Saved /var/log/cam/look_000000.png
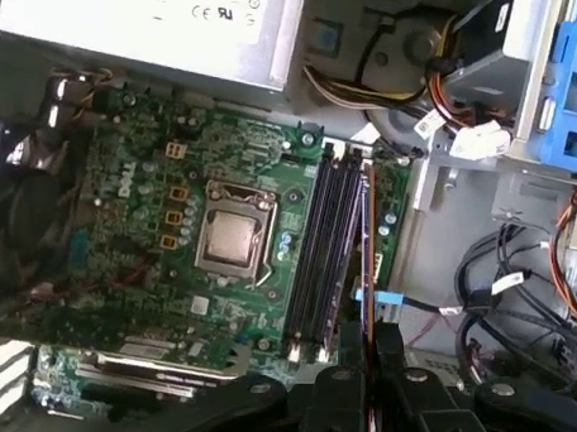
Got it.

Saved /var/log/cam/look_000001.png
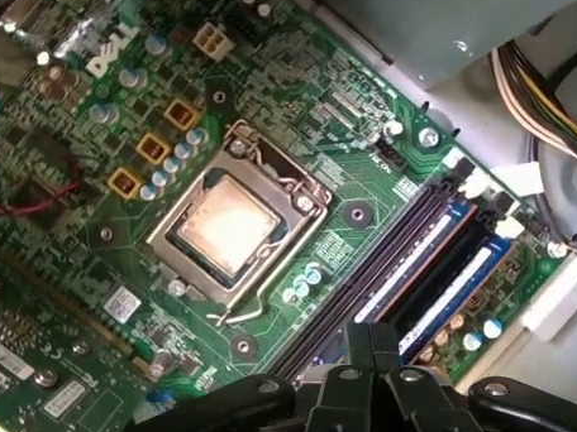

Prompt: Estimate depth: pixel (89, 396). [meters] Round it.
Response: 0.18 meters

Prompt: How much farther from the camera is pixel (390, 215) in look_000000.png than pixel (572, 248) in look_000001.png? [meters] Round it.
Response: 0.16 meters

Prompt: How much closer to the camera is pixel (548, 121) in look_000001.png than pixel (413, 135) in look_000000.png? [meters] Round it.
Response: 0.18 meters

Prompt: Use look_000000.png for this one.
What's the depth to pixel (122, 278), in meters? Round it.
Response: 0.38 meters

